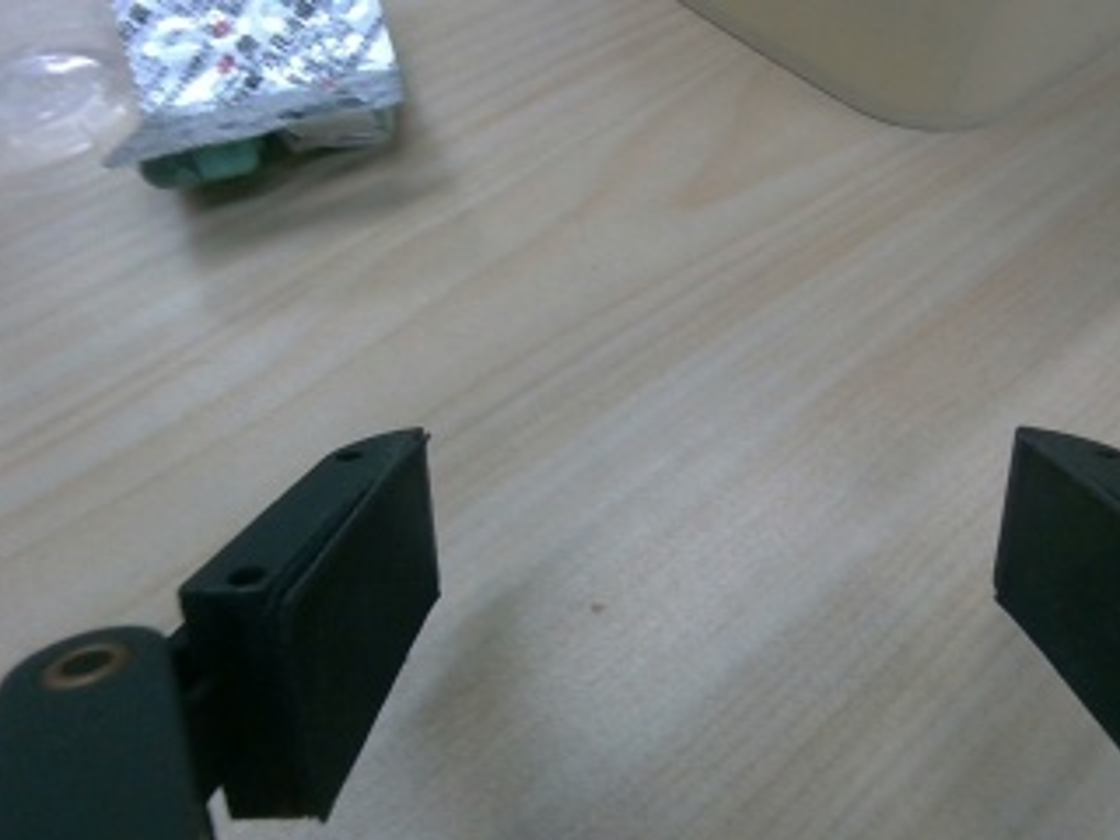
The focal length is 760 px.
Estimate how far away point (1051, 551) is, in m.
0.084
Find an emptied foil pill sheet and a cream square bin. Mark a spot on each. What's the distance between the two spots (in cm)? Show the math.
Emptied foil pill sheet: pixel (246, 64), depth ≈ 17.3 cm
Cream square bin: pixel (932, 61), depth ≈ 16.3 cm
Gap across the image ≈ 15.4 cm
Depth gap = 17.3 − 16.3 = 1.0 cm
Distance = √(gap across the image² + depth gap²) = √(15.4² + 1.0²) = 15.4 cm
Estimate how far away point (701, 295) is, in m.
0.150
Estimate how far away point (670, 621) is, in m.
0.116
